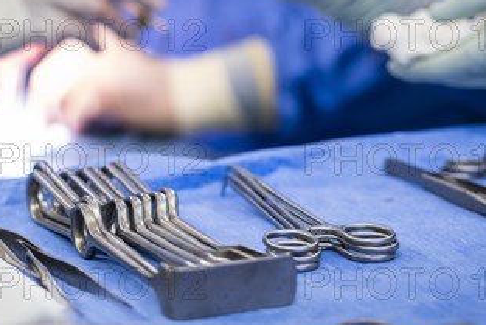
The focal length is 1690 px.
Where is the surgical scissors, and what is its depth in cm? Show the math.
Position in the image: (311, 227)
Edges: (224, 185), (388, 260)
Size in pixels = sqrt((388 - 224)^2 + (260 - 185)^2) = 180 px
Real size: about 11.2 cm
Depth = focal length * real size / size in pixels = 1690 * 11.2 / 180 = 105.2 cm
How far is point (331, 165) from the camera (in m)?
1.254
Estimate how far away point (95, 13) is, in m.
1.592
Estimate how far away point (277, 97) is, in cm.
196.1
